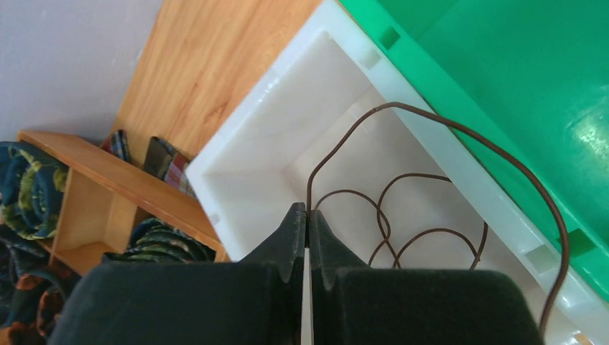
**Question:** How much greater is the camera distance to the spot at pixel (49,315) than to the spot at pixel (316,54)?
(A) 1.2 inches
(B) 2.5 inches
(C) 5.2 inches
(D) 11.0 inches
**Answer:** C

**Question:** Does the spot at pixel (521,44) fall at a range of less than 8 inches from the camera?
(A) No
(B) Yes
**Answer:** B

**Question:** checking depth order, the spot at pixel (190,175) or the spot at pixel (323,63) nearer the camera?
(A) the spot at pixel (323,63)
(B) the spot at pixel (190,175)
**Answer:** A

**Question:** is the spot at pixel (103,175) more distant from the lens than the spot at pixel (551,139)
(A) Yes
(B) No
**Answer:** A

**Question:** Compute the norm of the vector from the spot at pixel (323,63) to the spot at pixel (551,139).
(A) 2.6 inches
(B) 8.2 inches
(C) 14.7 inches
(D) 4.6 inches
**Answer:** D

